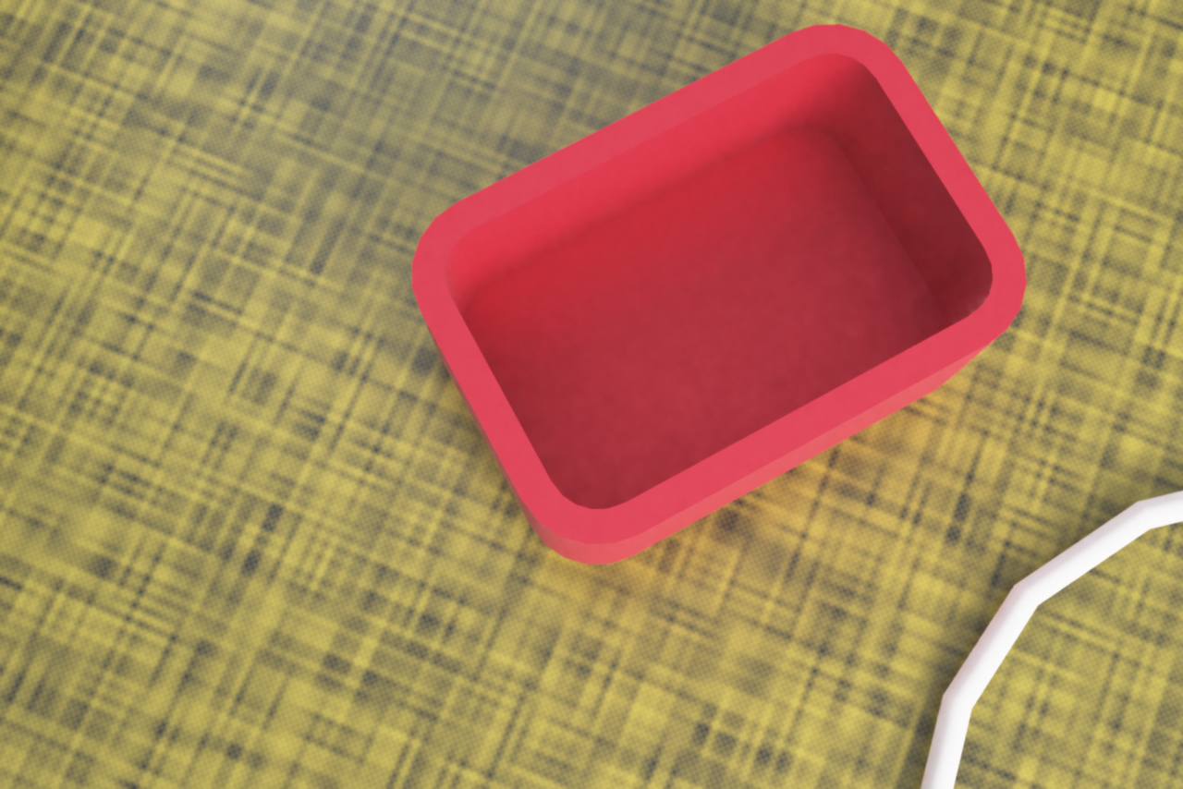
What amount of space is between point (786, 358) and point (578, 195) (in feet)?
0.18

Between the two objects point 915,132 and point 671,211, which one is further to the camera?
point 671,211

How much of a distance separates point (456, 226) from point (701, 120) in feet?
0.16

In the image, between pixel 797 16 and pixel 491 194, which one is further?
pixel 797 16

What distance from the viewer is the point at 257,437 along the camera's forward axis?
0.871ft

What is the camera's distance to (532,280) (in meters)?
0.27

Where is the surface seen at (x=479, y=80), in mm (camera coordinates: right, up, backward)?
(-24, 66, -282)

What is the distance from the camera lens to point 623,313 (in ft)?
0.88

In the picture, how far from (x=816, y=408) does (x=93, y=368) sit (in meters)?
0.14

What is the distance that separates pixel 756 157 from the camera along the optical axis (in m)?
0.28

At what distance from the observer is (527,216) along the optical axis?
0.24 metres

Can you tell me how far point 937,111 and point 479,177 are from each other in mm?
97

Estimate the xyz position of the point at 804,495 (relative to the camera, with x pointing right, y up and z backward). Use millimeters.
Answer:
(42, -20, -263)

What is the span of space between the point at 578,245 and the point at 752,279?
36 millimetres

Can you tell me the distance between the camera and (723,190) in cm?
27.4

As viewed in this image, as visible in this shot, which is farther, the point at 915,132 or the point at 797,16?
the point at 797,16

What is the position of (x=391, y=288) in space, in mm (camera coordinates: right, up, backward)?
(-40, 21, -272)

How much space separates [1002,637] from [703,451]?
0.215 ft

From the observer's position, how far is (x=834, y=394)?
0.757ft

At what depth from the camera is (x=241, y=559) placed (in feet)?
0.85

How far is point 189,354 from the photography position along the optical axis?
0.27 metres
